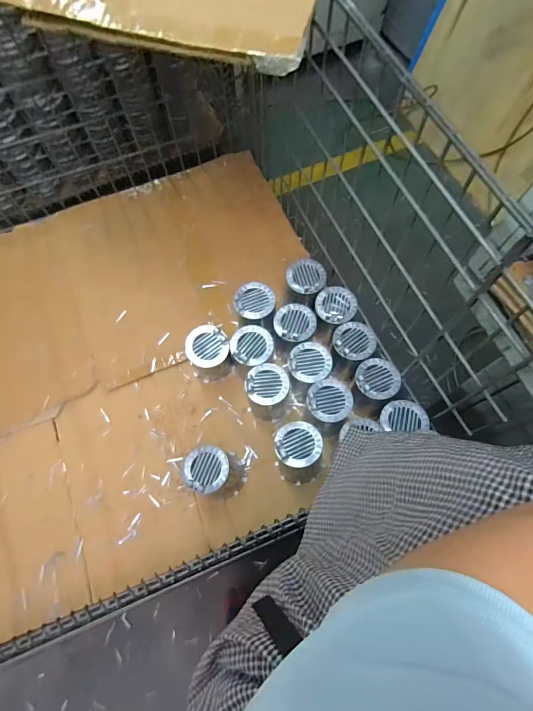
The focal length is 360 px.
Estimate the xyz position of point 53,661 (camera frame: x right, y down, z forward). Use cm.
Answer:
(-57.7, 83.4, 91.0)

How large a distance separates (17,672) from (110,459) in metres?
0.720

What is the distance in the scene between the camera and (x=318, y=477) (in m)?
0.706

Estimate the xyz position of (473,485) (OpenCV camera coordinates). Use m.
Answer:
(0.196, 0.125, 0.333)

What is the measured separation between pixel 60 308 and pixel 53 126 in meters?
0.728

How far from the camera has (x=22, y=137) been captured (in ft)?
4.069

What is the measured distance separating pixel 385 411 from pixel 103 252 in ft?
2.685

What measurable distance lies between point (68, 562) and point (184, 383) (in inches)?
16.81

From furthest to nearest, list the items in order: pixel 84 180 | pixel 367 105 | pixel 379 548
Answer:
pixel 84 180 → pixel 367 105 → pixel 379 548

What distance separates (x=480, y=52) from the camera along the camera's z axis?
1.371 m

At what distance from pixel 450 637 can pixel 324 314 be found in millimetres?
653

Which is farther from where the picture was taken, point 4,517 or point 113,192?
point 113,192

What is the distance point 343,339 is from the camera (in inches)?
29.37

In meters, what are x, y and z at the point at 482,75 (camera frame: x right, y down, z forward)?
(0.753, -0.962, 1.372)

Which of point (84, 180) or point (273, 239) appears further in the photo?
point (84, 180)

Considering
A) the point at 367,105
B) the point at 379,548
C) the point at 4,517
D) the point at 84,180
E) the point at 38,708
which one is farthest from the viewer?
the point at 84,180

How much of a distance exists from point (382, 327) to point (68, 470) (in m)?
0.720

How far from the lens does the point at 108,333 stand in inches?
34.40

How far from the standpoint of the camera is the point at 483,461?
0.349 m

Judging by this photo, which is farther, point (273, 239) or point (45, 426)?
point (273, 239)

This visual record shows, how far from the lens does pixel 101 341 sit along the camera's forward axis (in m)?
0.866

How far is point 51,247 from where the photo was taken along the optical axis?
40.02 inches

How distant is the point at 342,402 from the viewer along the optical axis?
69.0 centimetres
